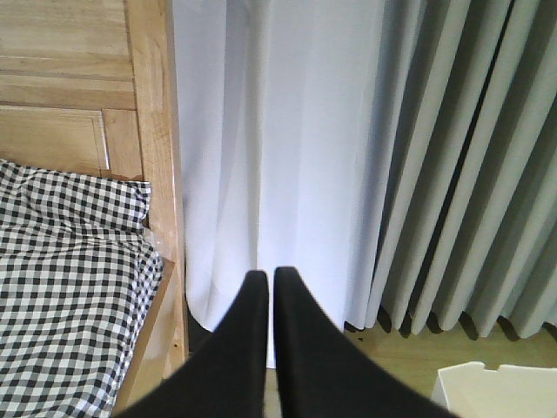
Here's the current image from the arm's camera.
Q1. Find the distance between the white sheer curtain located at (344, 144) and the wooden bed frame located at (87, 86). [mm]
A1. 517

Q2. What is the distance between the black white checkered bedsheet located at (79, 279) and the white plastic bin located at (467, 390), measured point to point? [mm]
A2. 629

